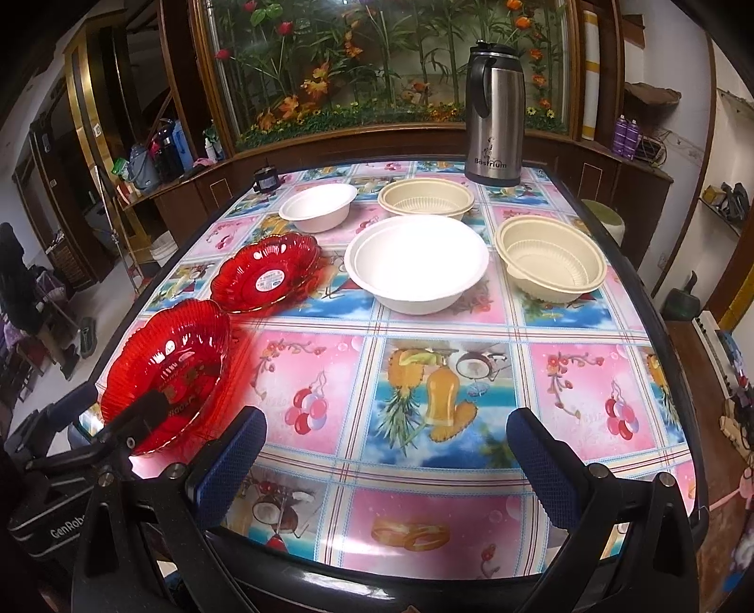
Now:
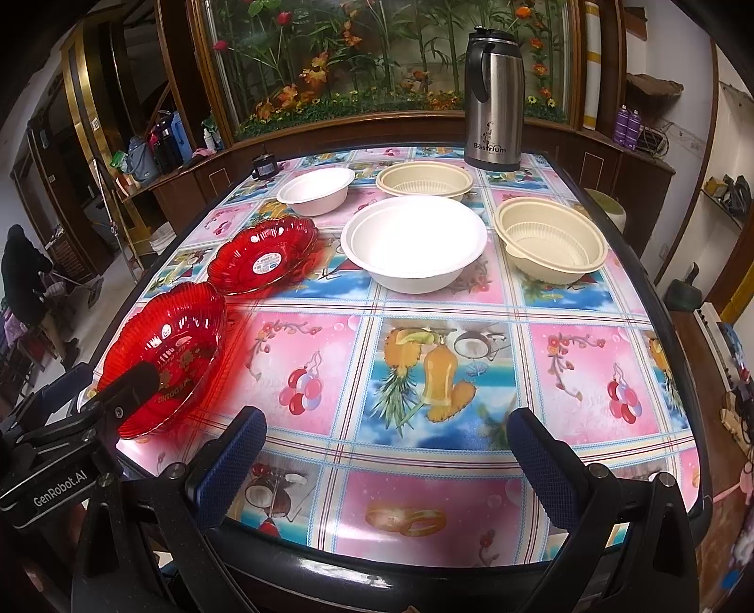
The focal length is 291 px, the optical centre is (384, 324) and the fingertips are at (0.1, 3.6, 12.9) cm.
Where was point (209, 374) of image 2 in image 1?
[215, 393]
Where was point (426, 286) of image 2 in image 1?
[428, 307]
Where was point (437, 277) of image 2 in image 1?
[439, 299]
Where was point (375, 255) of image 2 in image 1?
[378, 276]
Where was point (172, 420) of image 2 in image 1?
[179, 438]
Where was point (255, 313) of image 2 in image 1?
[259, 332]
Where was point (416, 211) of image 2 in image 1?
[418, 230]
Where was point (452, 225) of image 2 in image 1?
[454, 246]
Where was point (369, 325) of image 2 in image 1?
[373, 346]
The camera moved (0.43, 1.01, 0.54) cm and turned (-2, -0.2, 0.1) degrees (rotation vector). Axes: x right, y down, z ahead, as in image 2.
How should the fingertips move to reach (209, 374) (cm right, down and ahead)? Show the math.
Same point in image 1: (215, 393)
Lens distortion: too large to triangulate
Depth by eye ≈ 23.2 cm
Right of the camera ≈ -16.3 cm
Down from the camera ≈ 4.6 cm
From the fingertips = (right, down, depth) - fingertips = (-16.3, 4.6, 23.2) - (0.1, 3.6, 12.9) = (-16.4, 1.0, 10.3) cm
Is that point where the fingertips would close? no
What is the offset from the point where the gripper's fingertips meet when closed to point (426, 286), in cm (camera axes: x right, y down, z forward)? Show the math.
Same point in image 1: (428, 307)
Lens distortion: small
Without the rotation = (428, 307) rotated by (2, 0.2, -0.1) degrees = (429, 297)
Parallax in y = 297 - 286 = 11 px
Pixels from centre = 297 - 324 = -27 px
Depth = (focal length × move down - pixels from centre × move ahead) / parallax = (291 × 1.01 - (-27) × 0.54) / 11 = (293.91 - (-14.58)) / 11 = 308.49 / 11 = 28.0 cm
Right of the camera = (x - centre x) × depth / focal length = (426 - 384) × 28.0 / 291 = 4.0 cm
Down from the camera = (y - centre y) × depth / focal length = (286 - 324) × 28.0 / 291 = -3.7 cm
From the fingertips = (right, down, depth) - fingertips = (4.0, -3.7, 28.0) - (0.1, 3.6, 12.9) = (3.9, -7.3, 15.1) cm
Is that point where the fingertips would close? no
